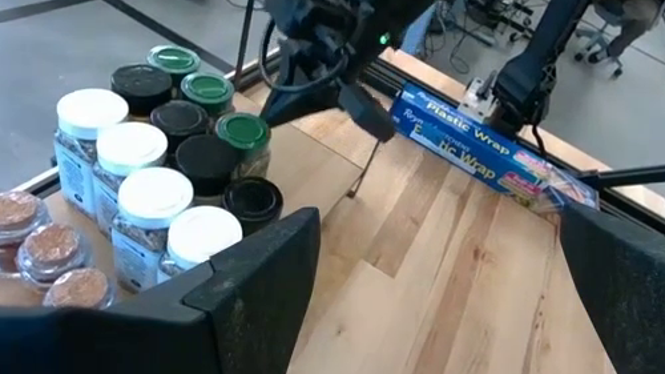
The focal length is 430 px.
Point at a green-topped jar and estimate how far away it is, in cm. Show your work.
Pixel: (205, 87)
Opposite edges: (187, 76), (232, 107)
Size in pixels = √((232 − 187)² + (107 − 76)²) = 55 px
Real size ≈ 4.8 cm
Distance = focal length × real size / size in pixels = 430 × 4.8 / 55 = 37.5 cm
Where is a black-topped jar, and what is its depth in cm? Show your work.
Pixel: (178, 117)
Opposite edges: (165, 133), (206, 113)
Size in pixels = √((206 − 165)² + (133 − 113)²) = 46 px
Real size ≈ 3.6 cm
Distance = focal length × real size / size in pixels = 430 × 3.6 / 46 = 33.7 cm
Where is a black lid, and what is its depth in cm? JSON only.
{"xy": [141, 83], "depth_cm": 35.5}
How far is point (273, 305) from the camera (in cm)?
7.8
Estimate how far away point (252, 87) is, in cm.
64.4
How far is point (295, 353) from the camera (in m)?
0.396
